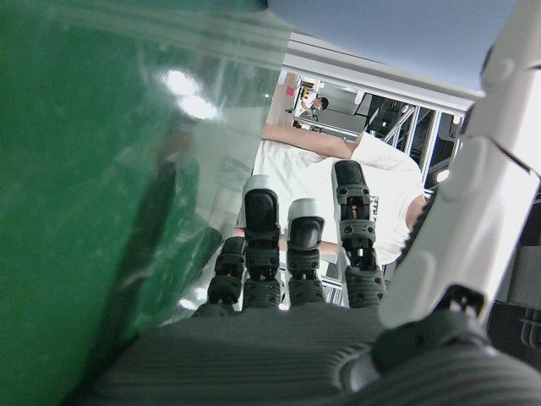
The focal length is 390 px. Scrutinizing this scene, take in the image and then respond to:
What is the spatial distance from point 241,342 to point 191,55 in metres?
0.075

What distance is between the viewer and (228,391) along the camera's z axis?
0.087 metres

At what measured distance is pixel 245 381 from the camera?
0.088 metres

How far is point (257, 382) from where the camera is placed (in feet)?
0.287

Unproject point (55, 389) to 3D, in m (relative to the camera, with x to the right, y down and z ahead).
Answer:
(-0.048, 0.040, 0.086)

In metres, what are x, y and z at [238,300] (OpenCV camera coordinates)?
(-0.016, 0.046, 0.191)

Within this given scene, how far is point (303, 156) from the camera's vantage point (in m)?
1.360

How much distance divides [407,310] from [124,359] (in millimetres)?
70

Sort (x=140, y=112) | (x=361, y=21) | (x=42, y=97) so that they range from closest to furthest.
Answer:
(x=42, y=97), (x=140, y=112), (x=361, y=21)

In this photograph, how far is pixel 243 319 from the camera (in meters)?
0.114

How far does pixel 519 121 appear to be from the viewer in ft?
0.251

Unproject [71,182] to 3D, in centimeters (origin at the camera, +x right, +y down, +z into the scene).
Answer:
(-3.4, -0.4, 6.7)

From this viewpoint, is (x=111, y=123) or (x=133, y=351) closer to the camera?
(x=111, y=123)

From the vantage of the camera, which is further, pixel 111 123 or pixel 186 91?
pixel 186 91

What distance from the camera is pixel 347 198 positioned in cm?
22.5

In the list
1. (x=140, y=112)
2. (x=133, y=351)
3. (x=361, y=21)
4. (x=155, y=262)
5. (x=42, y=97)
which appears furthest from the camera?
(x=361, y=21)

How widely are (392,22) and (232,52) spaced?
0.059 m

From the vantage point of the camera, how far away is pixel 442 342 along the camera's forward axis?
7.3 centimetres

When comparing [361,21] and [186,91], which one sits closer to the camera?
[186,91]

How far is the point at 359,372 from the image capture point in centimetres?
8.6

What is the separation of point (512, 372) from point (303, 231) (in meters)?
0.149

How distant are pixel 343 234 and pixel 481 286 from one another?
0.141 meters
